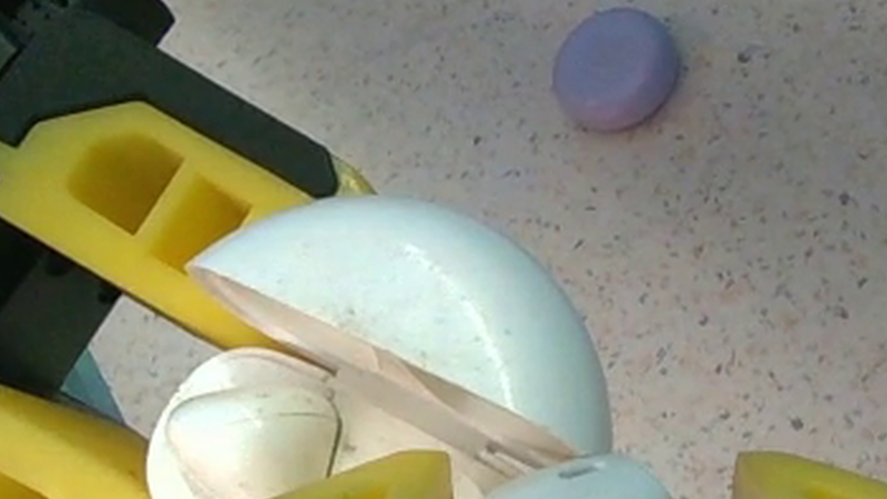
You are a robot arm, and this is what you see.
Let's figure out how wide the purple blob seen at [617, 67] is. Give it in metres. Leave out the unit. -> 0.049
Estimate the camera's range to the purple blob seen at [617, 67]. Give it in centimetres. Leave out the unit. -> 37.0
